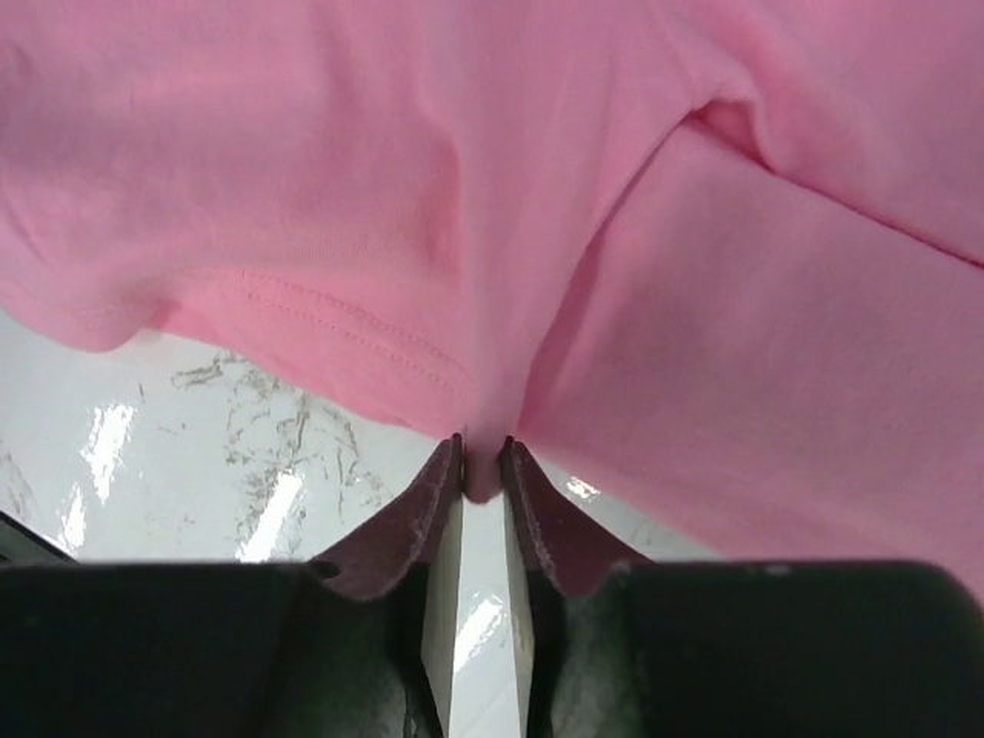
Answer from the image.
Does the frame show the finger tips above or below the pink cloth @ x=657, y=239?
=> Below
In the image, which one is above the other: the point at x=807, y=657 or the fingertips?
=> The fingertips
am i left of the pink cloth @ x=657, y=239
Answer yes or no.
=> Yes
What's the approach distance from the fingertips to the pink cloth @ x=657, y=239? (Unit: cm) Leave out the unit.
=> 3.1
